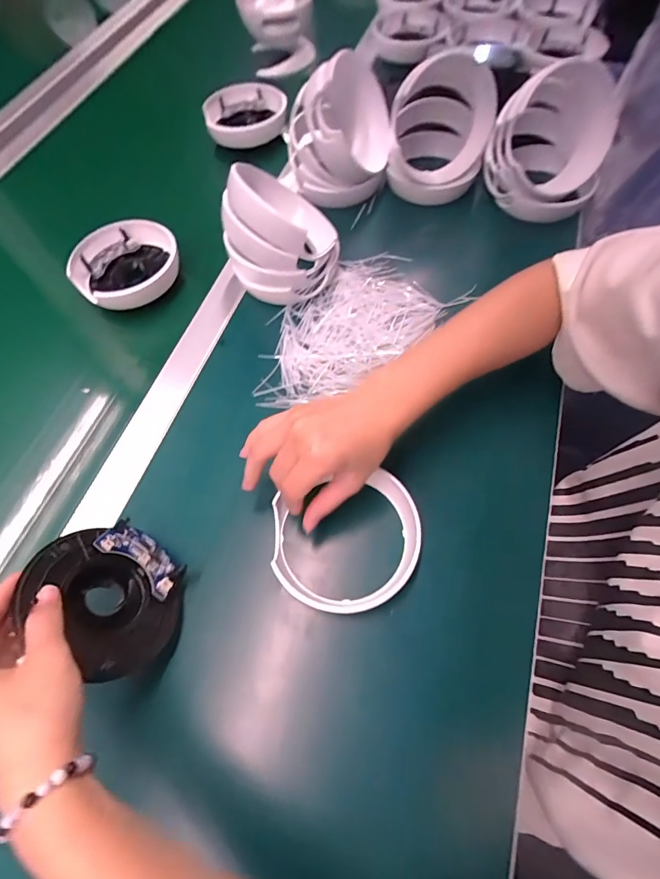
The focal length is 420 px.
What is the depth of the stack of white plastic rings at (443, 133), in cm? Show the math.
Edges: (448, 49), (437, 205)
Real size ≈ 18.6 cm
Size in pixels = √((448 − 437)² + (205 − 49)²) = 156 px
Depth = focal length × real size ÷ size in pixels = 420 × 18.6 ÷ 156 = 50.1 cm
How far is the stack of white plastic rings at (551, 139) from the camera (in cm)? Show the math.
Edges: (580, 57), (521, 220)
Real size ≈ 19.7 cm
Size in pixels = √((580 − 521)² + (220 − 57)²) = 173 px
Depth = focal length × real size ÷ size in pixels = 420 × 19.7 ÷ 173 = 47.8 cm
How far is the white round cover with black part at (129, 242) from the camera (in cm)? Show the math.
Edges: (66, 265), (179, 265)
Real size ≈ 12.9 cm
Size in pixels = 179 − 66 = 113 px
Depth = focal length × real size ÷ size in pixels = 420 × 12.9 ÷ 113 = 47.9 cm
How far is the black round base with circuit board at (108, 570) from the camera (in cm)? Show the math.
Edges: (6, 613), (182, 612)
Real size ≈ 12.3 cm
Size in pixels = √((182 − 6)² + (613 − 612)²) = 176 px
Depth = focal length × real size ÷ size in pixels = 420 × 12.3 ÷ 176 = 29.4 cm
